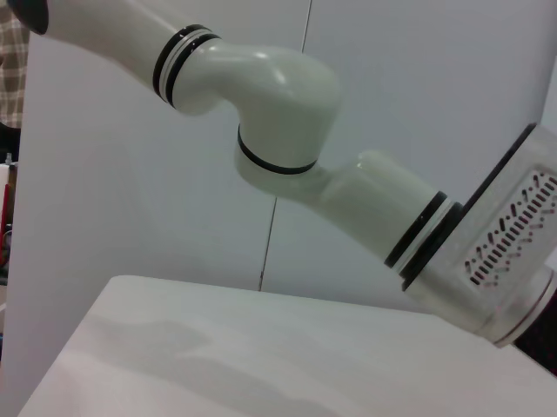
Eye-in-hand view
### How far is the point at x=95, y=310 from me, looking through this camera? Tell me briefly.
Close to 61.8 cm.

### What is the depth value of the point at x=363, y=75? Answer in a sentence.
The point at x=363, y=75 sits about 77.0 cm away.

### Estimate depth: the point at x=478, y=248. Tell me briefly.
30.7 cm.

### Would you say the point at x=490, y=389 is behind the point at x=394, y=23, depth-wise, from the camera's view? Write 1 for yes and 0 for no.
0

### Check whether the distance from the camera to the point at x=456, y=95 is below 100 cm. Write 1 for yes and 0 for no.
1

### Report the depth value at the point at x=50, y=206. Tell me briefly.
Estimated at 78.7 cm.

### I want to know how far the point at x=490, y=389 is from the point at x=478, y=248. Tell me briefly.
~37.7 cm

